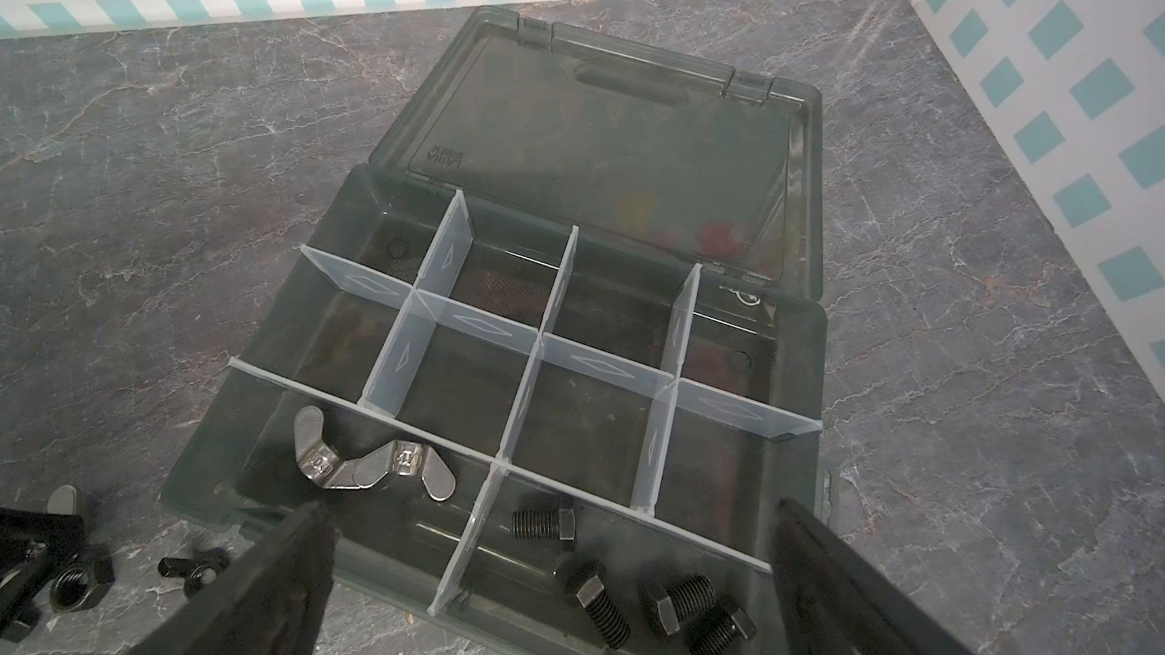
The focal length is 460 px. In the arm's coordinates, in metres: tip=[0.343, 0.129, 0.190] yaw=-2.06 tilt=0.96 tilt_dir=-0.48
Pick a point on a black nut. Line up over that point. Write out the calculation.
Black nut: pixel (80, 584)
Spot straight below the gripper: (554, 541)
Error right in the image ~ -0.246 m
Error up in the image ~ -0.022 m
Image right, in the arm's axes = (cos(yaw), sin(yaw)) = (cos(-2.06), sin(-2.06)) = (-0.470, -0.883)
Image up, in the arm's axes = (-sin(yaw), cos(yaw)) = (0.883, -0.470)
Move = error right * image right + error up * image up = -0.246 * (-0.470, -0.883) + (-0.022) * (0.883, -0.470) = (0.096, 0.228) m
Goal = tip + move = (0.343, 0.129) + (0.096, 0.228) = (0.439, 0.357) m
Distance to move = sqrt(0.096**2 + 0.228**2) = 0.247 m
Lined up before moving (within 0.02 m)? 0.247 >= 0.02, so no
